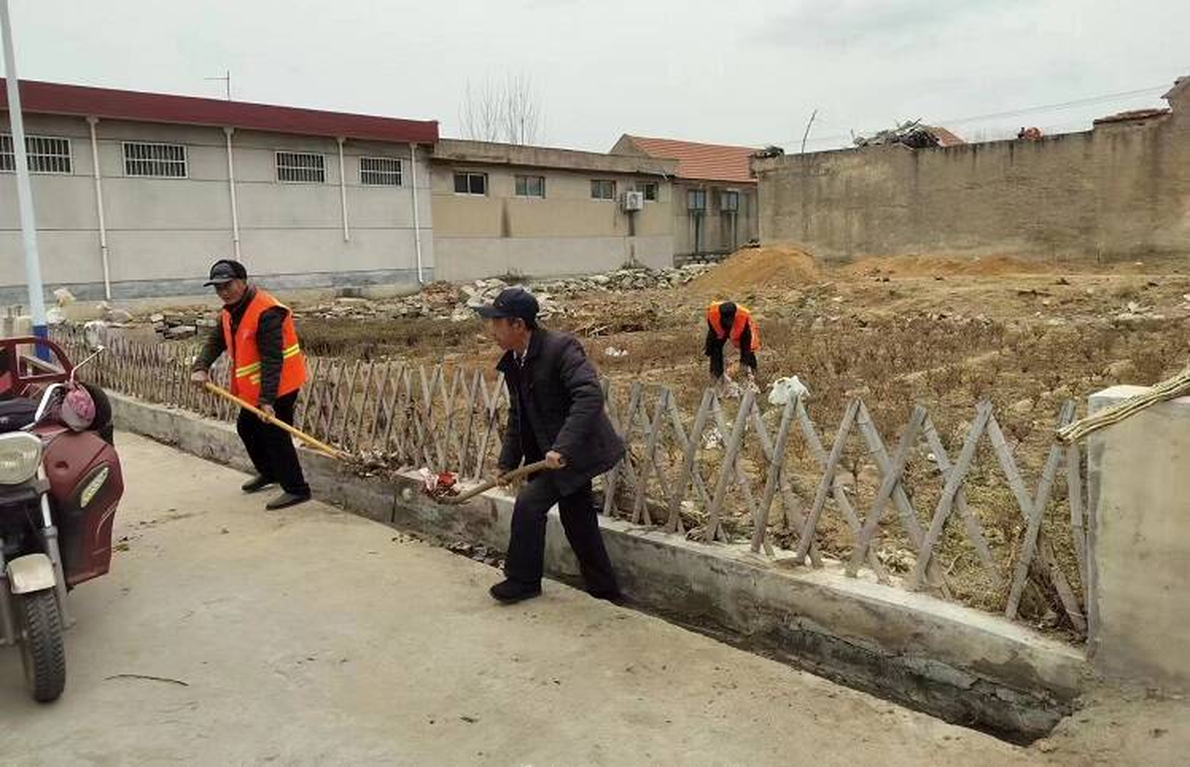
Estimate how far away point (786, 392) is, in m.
6.703
